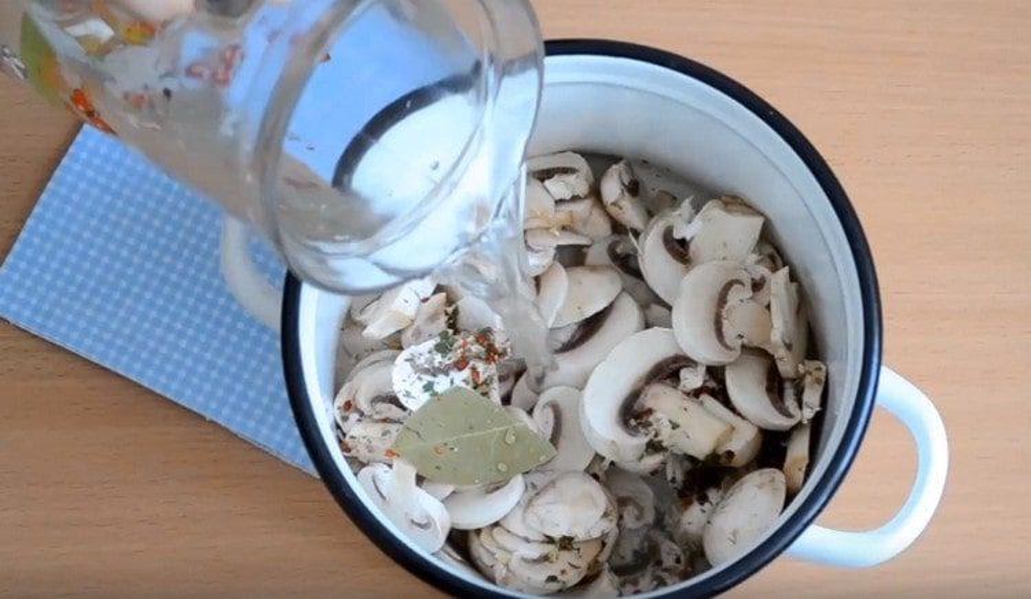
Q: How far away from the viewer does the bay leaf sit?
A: 68.1 centimeters.
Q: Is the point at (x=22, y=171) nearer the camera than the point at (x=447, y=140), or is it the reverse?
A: The point at (x=447, y=140).
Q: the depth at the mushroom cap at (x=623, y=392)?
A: 68.9 centimeters.
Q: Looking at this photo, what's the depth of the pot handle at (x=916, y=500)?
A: 62.0 centimeters.
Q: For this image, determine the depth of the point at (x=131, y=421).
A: 72.6 centimeters.
